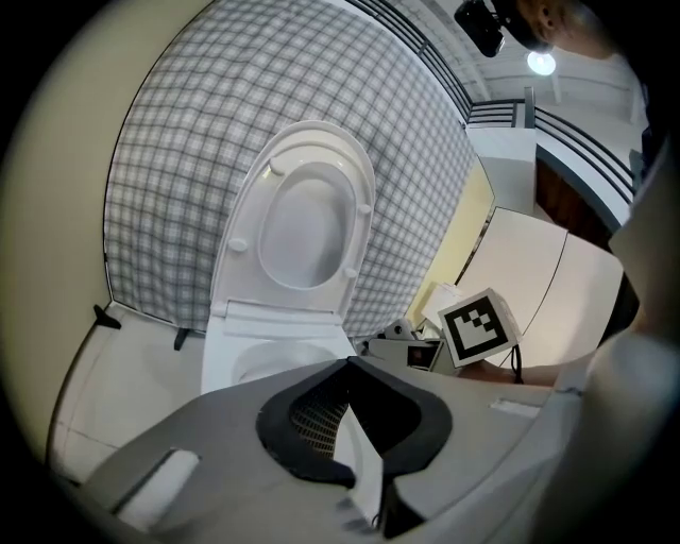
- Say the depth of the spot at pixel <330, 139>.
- 35.7 cm.
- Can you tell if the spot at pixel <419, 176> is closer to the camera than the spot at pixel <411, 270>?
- Yes.
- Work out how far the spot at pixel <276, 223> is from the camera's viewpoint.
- 38.3 cm.
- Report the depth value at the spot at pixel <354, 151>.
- 39.5 cm.
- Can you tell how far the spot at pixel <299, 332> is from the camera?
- 39.7 cm.
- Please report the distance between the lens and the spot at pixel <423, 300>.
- 132.6 cm.
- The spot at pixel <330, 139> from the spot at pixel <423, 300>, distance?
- 136.6 cm.
